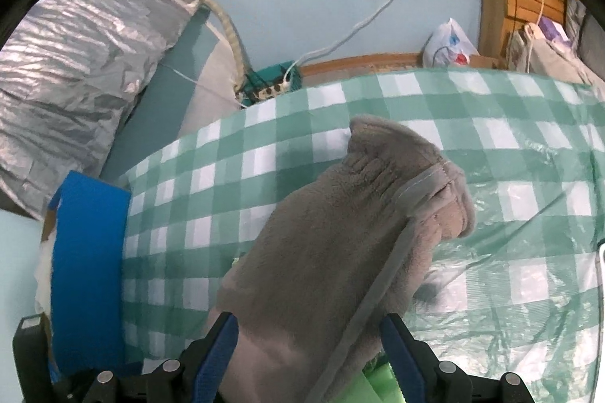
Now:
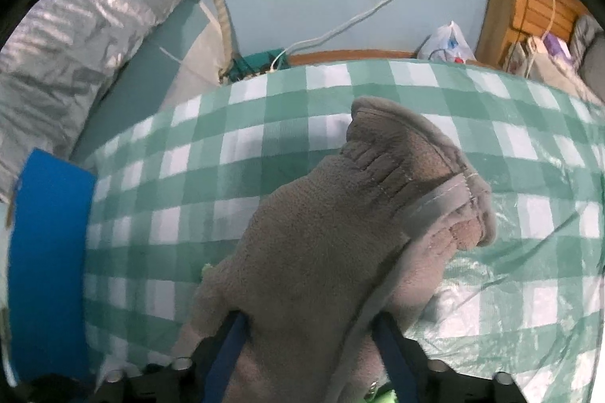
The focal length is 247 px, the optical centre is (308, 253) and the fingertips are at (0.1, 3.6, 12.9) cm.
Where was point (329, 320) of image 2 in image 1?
[330, 301]
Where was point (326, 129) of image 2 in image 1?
[327, 143]
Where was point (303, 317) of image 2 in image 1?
[310, 299]
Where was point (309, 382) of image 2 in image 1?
[312, 356]
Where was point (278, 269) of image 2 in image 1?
[290, 256]
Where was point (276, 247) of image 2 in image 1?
[288, 237]
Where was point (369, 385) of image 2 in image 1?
[368, 359]
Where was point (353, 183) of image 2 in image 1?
[349, 184]
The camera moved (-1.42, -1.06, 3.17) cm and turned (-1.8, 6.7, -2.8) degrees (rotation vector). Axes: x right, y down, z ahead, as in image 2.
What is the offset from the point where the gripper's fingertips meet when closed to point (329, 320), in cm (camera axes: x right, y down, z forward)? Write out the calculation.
In image 1: (330, 301)
Lens distortion: small
Without the rotation = (330, 301) rotated by (1.8, -6.7, 2.8) degrees = (299, 293)
Disparity in x = 299 − 329 = -30 px
Pixels from centre = 299 − 308 = -9 px
Depth = (focal length × move right − pixels from centre × move ahead) / disparity = (247 × (-1.42) − (-9) × 3.17) / (-30) = (-350.74 − (-28.53)) / (-30) = -322.21 / (-30) = 10.7 cm
Right of the camera = (x − centre x) × depth / focal length = (329 − 308) × 10.7 / 247 = 0.9 cm
Down from the camera = (y − centre y) × depth / focal length = (320 − 253) × 10.7 / 247 = 2.9 cm
Offset = (right, down, depth) − fingertips = (0.9, 2.9, 10.7) − (0.1, 3.6, 12.9) = (0.8, -0.7, -2.2) cm
Between the fingers? maybe
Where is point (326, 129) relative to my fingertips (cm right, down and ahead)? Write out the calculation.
In image 1: (327, 143)
Lens distortion: small
Without the rotation = (327, 143) rotated by (1.8, -6.7, 2.8) degrees = (304, 134)
Disparity in x = 304 − 326 = -22 px
Pixels from centre = 304 − 308 = -4 px
Depth = (focal length × move right − pixels from centre × move ahead) / disparity = (247 × (-1.42) − (-4) × 3.17) / (-22) = (-350.74 − (-12.68)) / (-22) = -338.06 / (-22) = 15.4 cm
Right of the camera ≈ 1.2 cm
Down from the camera ≈ -8.6 cm
Offset = (right, down, depth) − fingertips = (1.2, -8.6, 15.4) − (0.1, 3.6, 12.9) = (1.1, -12.2, 2.5) cm
Between the fingers? no
